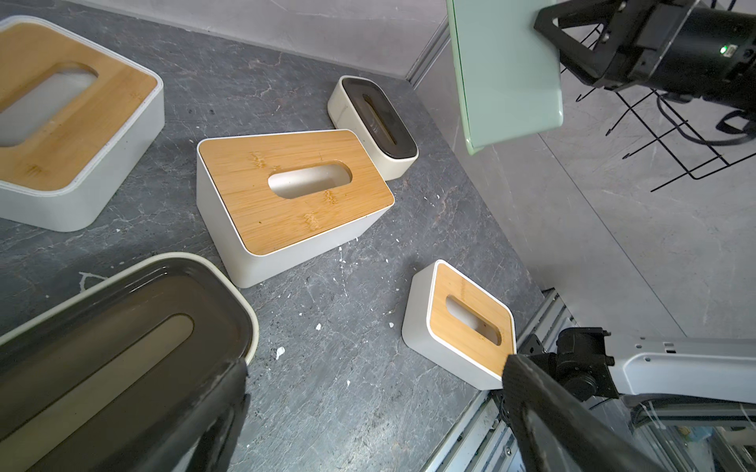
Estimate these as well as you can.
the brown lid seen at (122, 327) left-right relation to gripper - left
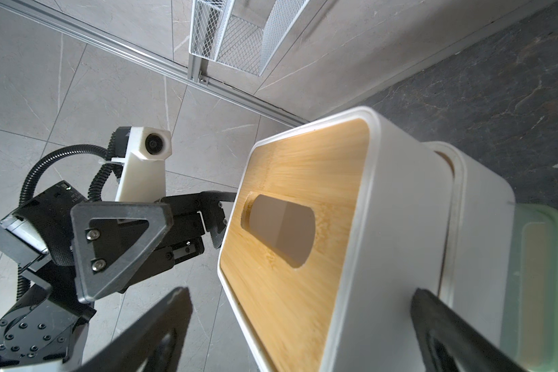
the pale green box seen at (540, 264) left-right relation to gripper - right
